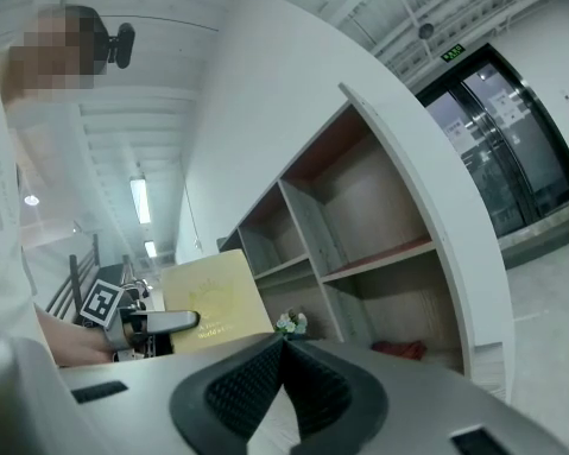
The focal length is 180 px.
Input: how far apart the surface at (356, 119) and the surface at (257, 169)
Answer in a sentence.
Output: A straight line from the surface at (356, 119) to the surface at (257, 169) would be 20.8 in long.
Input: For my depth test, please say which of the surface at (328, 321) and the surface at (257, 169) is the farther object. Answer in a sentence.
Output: When the surface at (328, 321) and the surface at (257, 169) are compared by camera distance, the farther is the surface at (257, 169).
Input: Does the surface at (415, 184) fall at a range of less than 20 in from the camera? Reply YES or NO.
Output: YES
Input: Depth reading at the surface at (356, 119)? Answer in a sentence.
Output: The surface at (356, 119) appears at a camera distance of 13.1 in.
